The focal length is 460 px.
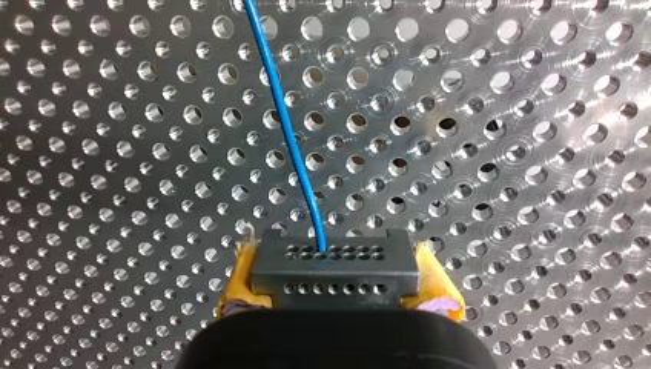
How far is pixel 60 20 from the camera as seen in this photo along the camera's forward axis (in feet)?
0.710

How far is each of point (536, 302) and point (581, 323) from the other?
0.080ft

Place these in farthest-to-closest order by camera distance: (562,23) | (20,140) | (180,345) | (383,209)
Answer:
(180,345)
(20,140)
(383,209)
(562,23)

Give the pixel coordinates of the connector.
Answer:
(330, 260)

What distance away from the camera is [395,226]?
231 millimetres

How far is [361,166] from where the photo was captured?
8.78 inches

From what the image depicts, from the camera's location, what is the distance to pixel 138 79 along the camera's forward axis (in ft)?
0.728

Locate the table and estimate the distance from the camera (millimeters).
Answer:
[498,154], 206 millimeters

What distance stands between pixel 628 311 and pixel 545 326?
3.9 cm

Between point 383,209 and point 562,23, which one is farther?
point 383,209

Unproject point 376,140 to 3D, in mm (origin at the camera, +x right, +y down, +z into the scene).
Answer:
(23, -27, 216)

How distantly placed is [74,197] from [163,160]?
0.064 metres

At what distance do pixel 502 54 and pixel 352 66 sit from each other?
6.2 cm

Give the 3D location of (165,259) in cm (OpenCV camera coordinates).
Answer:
(-9.4, 3.5, 26.7)

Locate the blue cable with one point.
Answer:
(287,131)

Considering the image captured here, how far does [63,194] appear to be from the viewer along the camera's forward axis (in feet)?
0.855

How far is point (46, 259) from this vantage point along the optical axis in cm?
28.5

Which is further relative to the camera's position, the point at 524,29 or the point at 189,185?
the point at 189,185

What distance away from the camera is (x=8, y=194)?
268 millimetres

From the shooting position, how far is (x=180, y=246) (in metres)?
0.264
